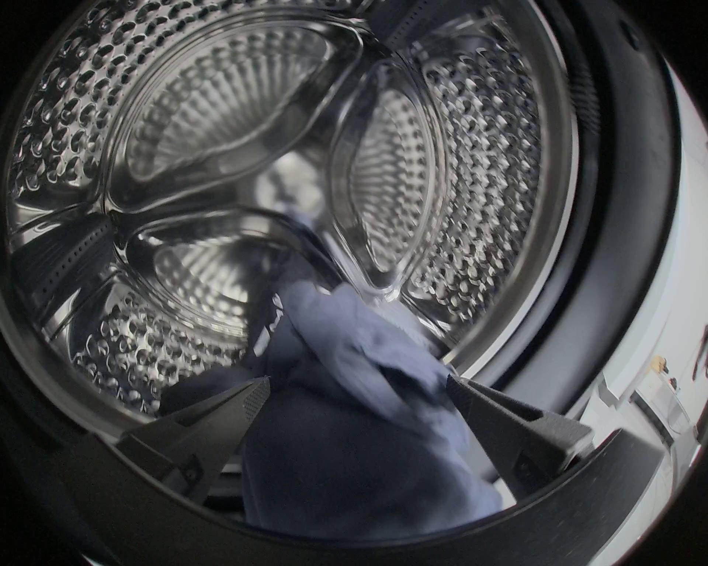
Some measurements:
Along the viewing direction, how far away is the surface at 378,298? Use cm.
Approximately 35.4 centimetres.
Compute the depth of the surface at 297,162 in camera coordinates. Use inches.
Its depth is about 7.6 inches.
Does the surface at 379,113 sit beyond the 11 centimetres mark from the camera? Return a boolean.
True
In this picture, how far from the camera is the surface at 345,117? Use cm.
Roughly 18.5 centimetres from the viewpoint.
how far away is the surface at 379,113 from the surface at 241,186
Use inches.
Looks like 8.3 inches.
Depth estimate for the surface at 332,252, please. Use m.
The camera is 0.276 metres from the surface at 332,252.
